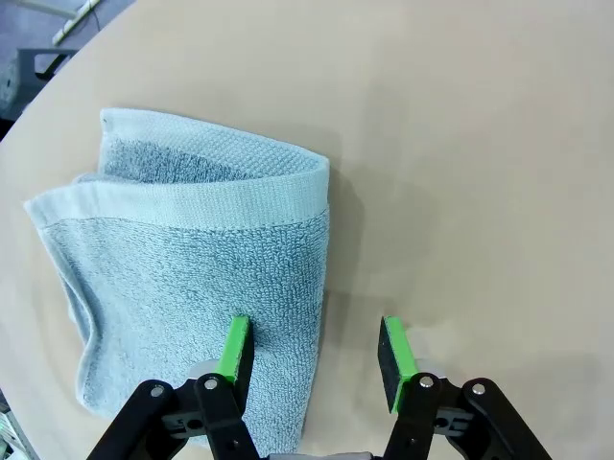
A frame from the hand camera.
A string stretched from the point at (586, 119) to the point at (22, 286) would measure 0.474 m.
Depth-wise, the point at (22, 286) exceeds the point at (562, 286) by 0.146 m.
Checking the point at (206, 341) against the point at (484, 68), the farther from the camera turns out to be the point at (206, 341).
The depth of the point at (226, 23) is 0.160 m.
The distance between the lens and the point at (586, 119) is 0.114 m.
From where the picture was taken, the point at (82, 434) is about 0.303 m away.
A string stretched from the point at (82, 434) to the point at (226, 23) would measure 0.443 m.
